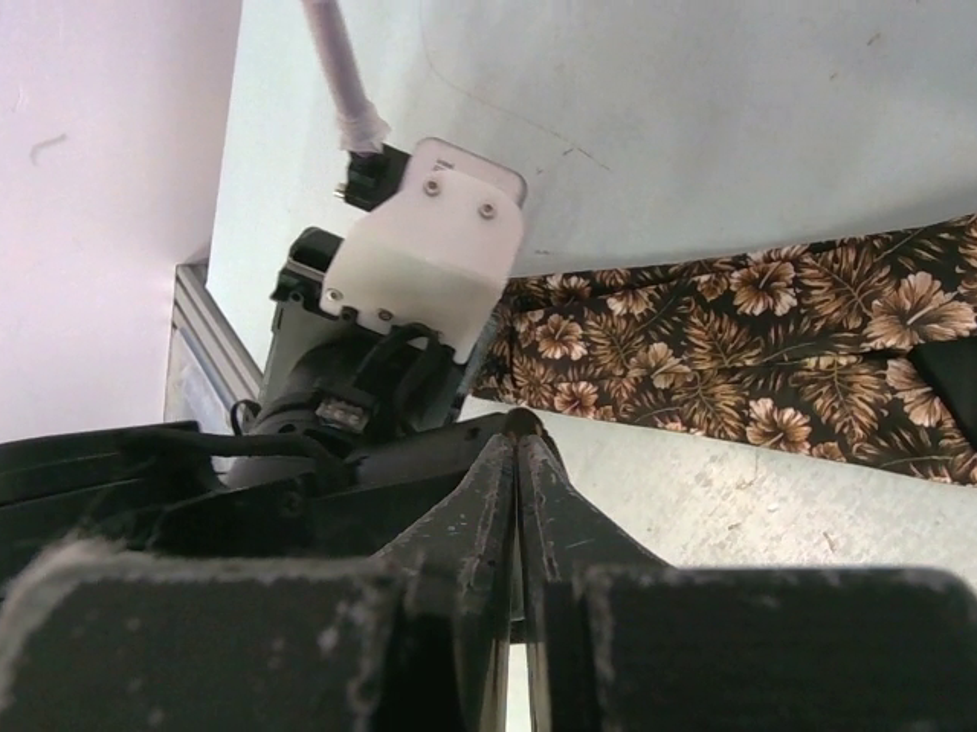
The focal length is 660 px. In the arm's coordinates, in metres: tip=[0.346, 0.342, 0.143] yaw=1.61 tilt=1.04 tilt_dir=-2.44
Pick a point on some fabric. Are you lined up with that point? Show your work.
Fabric: pixel (747, 346)
Spot straight below the gripper: (772, 382)
Gap right in the picture ≈ -0.008 m
Gap up in the picture ≈ 0.013 m
Picture right, in the arm's axes = (cos(yaw), sin(yaw)) = (cos(1.61), sin(1.61)) = (-0.039, 0.999)
Picture up, in the arm's axes = (-sin(yaw), cos(yaw)) = (-0.999, -0.039)
Move = gap right × picture right + gap up × picture up = -0.008 × (-0.039, 0.999) + 0.013 × (-0.999, -0.039) = (-0.013, -0.008) m
Goal = tip + move = (0.346, 0.342) + (-0.013, -0.008) = (0.333, 0.334) m
Distance to move = √((-0.013)² + (-0.008)²) = 0.015 m
Lined up (within 0.02 m)? 0.015 < 0.02, so yes
